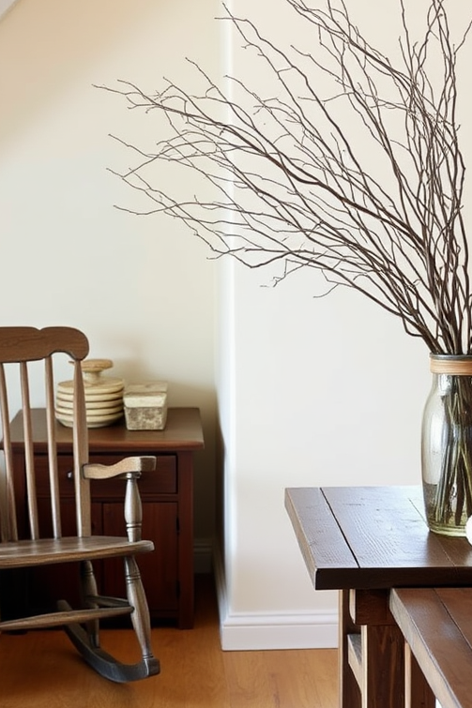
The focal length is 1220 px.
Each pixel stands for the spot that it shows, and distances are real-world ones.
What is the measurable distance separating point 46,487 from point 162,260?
89 cm

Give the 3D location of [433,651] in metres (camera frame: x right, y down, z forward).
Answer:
(0.30, 0.44, 1.86)

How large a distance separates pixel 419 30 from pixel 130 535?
1664 mm

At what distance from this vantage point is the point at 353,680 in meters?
2.71

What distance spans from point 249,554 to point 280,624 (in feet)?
0.75

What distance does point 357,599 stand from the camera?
2.28 metres

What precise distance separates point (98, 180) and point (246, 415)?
3.50 ft

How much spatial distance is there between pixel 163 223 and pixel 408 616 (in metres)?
2.38

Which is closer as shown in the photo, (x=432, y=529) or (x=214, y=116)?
(x=432, y=529)

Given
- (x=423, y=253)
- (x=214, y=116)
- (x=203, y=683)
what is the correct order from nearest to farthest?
(x=423, y=253) → (x=203, y=683) → (x=214, y=116)

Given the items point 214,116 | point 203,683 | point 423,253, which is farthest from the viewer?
point 214,116

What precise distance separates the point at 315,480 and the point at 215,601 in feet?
2.38

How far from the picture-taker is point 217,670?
3536 mm

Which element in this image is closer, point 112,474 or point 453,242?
point 453,242

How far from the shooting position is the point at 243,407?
359cm

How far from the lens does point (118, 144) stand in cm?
412

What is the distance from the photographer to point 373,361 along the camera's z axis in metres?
3.60

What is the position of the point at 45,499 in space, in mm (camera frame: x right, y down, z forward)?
(-580, 441, 3775)

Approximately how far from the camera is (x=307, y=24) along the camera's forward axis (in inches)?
137

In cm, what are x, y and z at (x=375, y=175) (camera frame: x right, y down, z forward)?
(41, -52, 352)

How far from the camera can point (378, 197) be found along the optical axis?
359 cm

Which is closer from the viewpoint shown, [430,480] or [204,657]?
[430,480]

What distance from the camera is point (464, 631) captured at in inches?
76.6
